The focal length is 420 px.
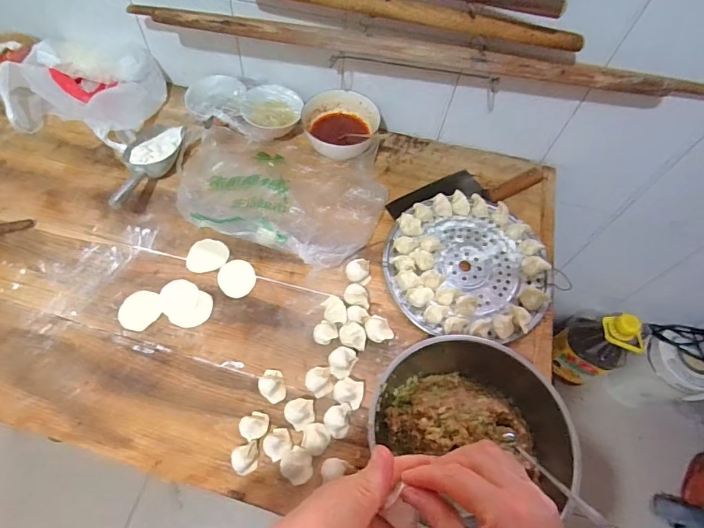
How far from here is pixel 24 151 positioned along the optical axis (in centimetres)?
78.5

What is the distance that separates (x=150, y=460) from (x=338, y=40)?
661 mm

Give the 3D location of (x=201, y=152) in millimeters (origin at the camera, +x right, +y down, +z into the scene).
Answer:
(-281, -207, 764)

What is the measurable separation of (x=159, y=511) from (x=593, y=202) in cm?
136.6

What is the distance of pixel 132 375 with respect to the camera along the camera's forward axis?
58.3cm

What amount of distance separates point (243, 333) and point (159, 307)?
0.141 meters

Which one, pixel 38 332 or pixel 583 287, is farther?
pixel 583 287

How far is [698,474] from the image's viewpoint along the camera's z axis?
119.9 cm

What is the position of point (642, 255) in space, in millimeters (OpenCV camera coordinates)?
(680, -19, 1042)

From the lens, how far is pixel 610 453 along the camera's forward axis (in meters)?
1.279

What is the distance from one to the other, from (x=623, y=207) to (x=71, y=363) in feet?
3.446

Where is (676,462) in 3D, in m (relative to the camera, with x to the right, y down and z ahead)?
(0.884, 0.545, 1.222)

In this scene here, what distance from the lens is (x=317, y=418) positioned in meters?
0.570

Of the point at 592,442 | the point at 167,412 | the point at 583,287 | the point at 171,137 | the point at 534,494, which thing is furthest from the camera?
the point at 592,442

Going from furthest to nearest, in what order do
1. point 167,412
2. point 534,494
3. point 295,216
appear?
1. point 295,216
2. point 167,412
3. point 534,494

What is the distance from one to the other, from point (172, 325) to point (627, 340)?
1.071m

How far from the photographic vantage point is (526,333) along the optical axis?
0.648m

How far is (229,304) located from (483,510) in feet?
1.571

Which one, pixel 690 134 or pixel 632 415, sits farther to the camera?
pixel 632 415

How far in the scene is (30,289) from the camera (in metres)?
0.644

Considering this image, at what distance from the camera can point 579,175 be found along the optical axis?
935 millimetres

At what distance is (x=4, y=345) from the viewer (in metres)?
0.597
